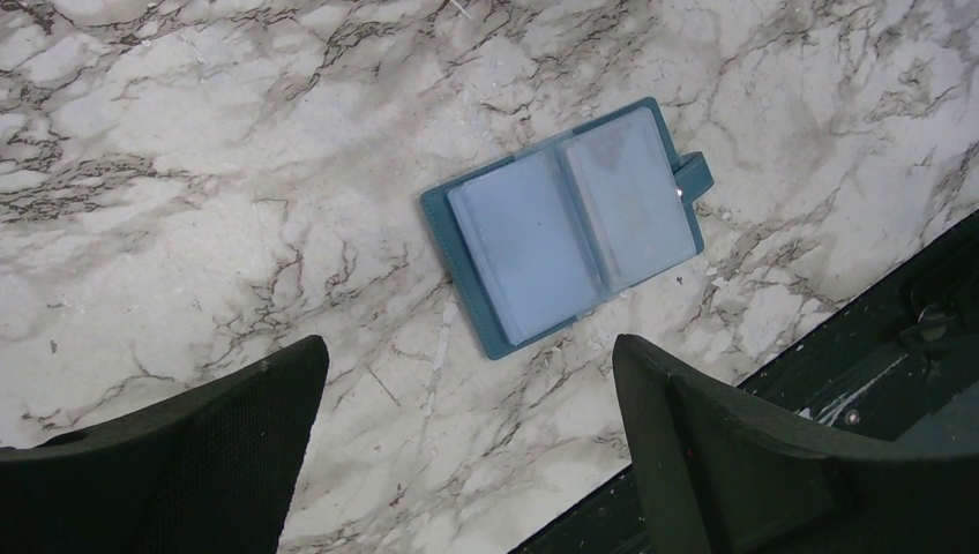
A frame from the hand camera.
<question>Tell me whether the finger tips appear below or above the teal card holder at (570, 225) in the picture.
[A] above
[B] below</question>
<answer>B</answer>
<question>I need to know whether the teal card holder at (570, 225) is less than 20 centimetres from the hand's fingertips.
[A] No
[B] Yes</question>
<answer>B</answer>
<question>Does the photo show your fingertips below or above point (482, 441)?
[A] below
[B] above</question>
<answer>B</answer>
